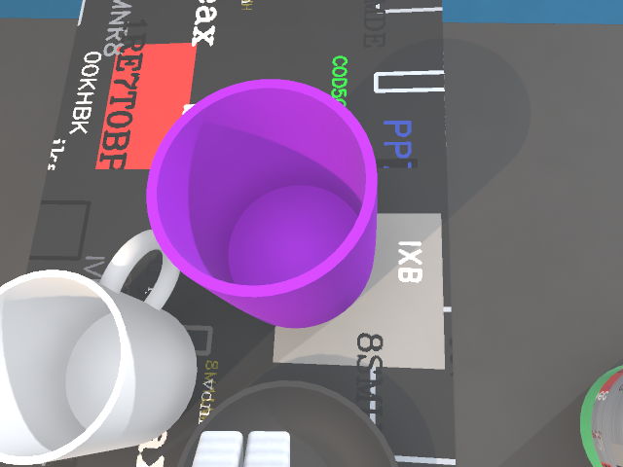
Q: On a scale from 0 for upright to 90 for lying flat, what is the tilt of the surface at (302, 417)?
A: 59 deg.
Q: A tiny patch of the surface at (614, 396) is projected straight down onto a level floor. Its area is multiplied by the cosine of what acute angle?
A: 90 deg.
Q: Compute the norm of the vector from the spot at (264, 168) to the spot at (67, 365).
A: 15.8 centimetres.
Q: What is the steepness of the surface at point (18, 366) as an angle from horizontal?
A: 90 deg.
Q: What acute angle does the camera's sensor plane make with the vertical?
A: 71 deg.
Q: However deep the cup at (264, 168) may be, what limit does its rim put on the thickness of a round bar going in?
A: 8.5 centimetres.
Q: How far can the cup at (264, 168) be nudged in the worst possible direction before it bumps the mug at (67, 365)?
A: 1.0 centimetres.
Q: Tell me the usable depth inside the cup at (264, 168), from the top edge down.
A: 10.3 centimetres.
